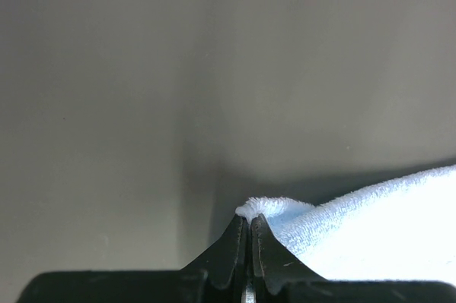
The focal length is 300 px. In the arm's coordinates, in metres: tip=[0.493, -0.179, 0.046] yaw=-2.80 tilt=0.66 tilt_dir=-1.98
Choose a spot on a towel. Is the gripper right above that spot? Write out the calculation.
Towel: at (381, 228)
Spot straight below the gripper: (229, 201)
Offset right in the picture ≈ 0.111 m
Offset up in the picture ≈ -0.042 m
Picture right, in the arm's axes = (cos(yaw), sin(yaw)) = (cos(-2.80), sin(-2.80)) = (-0.942, -0.335)
Picture up, in the arm's axes = (-sin(yaw), cos(yaw)) = (0.335, -0.942)
Move = offset right × picture right + offset up × picture up = 0.111 × (-0.942, -0.335) + (-0.042) × (0.335, -0.942) = (-0.119, 0.002) m
New position = tip + move = (0.493, -0.179) + (-0.119, 0.002) = (0.374, -0.177) m
Distance to move = √((-0.119)² + 0.002²) = 0.119 m
Lined up (within 0.02 m)? 0.119 ≥ 0.02, so no
